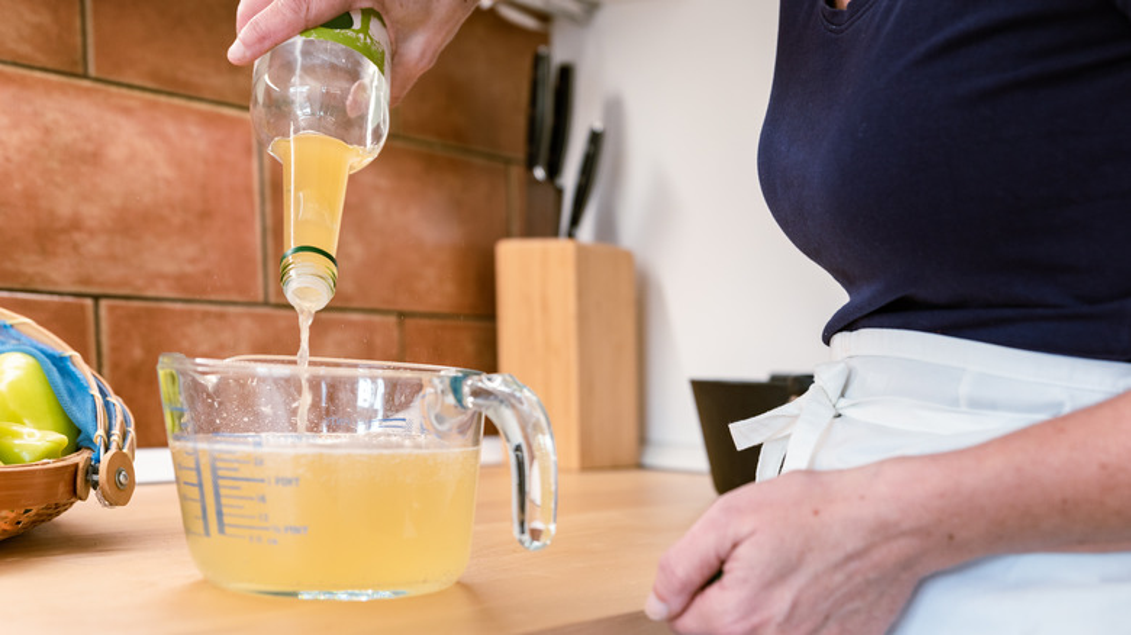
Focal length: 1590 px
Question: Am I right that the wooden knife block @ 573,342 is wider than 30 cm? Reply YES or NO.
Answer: NO

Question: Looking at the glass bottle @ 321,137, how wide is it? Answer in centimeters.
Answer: To grasp the glass bottle @ 321,137, the gripper must open about 6.5 cm.

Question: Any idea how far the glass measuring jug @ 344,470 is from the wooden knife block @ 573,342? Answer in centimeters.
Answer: From the glass measuring jug @ 344,470 to the wooden knife block @ 573,342 it is 67.3 cm.

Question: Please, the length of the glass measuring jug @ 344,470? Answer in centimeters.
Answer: In real life, the glass measuring jug @ 344,470 is about 15.8 cm long.

